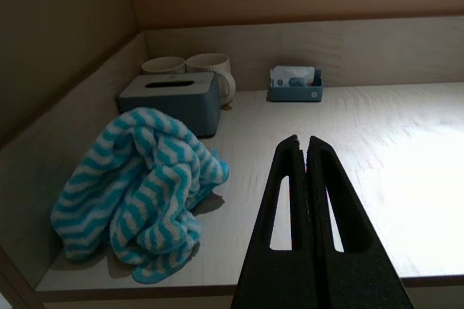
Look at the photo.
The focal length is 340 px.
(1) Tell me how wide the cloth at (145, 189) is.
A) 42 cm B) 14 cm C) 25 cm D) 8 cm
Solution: B
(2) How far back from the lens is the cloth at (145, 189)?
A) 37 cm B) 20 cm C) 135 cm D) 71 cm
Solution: A
